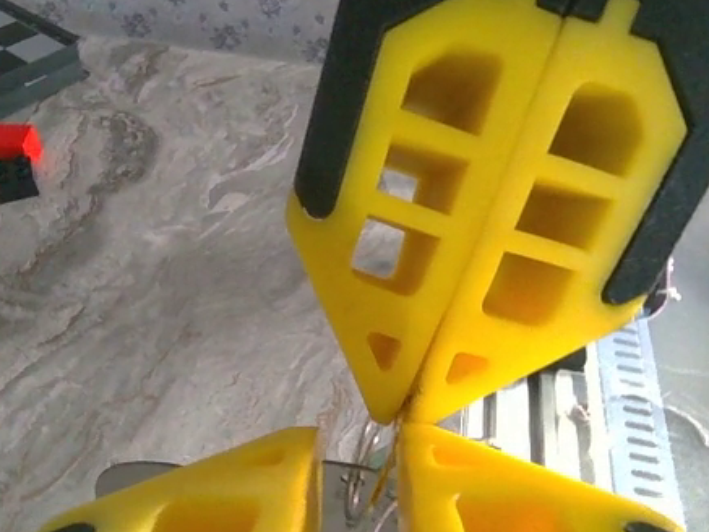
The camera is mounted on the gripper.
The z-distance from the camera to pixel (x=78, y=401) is 15.7 inches.
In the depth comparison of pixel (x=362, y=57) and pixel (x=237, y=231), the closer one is pixel (x=362, y=57).
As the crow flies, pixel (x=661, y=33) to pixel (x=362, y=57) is 1.4 inches.
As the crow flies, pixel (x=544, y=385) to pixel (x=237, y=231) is 10.1 inches.
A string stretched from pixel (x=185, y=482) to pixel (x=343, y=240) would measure 1.4 inches.
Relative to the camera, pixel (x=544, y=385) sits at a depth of 17.0 inches.
